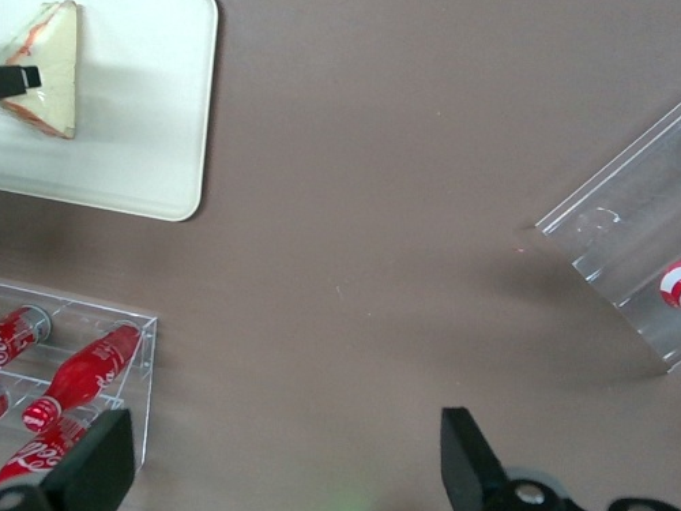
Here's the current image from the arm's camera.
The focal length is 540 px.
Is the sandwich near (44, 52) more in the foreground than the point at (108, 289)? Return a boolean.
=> true
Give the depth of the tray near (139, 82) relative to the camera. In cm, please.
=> 57.4 cm
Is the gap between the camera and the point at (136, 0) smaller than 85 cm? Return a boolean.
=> true
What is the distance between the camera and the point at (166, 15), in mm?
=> 550 mm
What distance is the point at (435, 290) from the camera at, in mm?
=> 625 mm
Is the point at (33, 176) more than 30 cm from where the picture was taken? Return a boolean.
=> true
